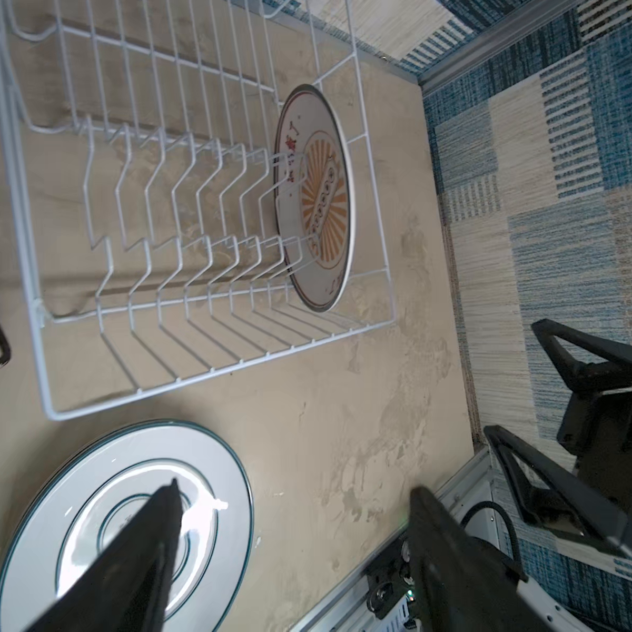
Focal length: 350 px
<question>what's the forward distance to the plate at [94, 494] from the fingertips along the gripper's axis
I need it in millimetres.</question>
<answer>Around 128 millimetres</answer>
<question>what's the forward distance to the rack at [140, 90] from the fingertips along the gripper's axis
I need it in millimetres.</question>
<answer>Around 344 millimetres</answer>
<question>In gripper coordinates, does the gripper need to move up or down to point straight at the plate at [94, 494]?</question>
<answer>Down</answer>
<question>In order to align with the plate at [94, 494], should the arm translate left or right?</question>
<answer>Left</answer>
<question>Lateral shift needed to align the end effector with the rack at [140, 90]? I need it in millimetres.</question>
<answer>157 millimetres left</answer>
